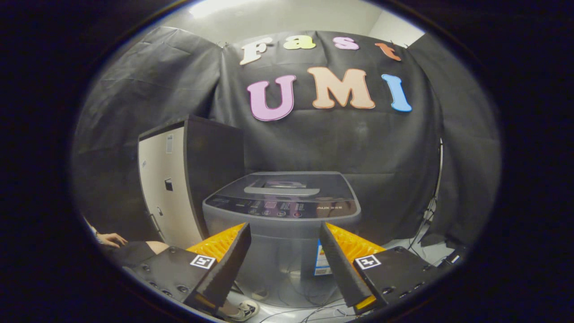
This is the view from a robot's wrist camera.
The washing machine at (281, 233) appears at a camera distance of 245mm.
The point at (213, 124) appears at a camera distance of 380mm.
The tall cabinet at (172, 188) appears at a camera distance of 319mm.
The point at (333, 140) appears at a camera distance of 684mm.
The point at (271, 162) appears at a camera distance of 777mm.
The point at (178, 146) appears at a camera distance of 294mm.
